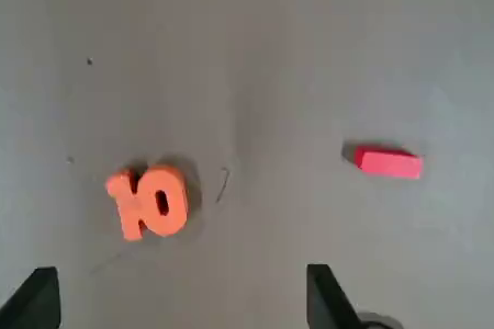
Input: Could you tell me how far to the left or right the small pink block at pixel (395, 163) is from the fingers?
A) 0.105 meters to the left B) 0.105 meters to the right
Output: B
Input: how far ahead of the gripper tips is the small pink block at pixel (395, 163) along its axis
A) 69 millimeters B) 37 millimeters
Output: A
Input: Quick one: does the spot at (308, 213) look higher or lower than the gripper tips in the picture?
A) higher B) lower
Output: A
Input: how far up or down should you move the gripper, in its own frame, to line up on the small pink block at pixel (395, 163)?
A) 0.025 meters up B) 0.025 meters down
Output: A
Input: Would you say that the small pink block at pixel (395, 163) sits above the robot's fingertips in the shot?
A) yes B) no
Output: A
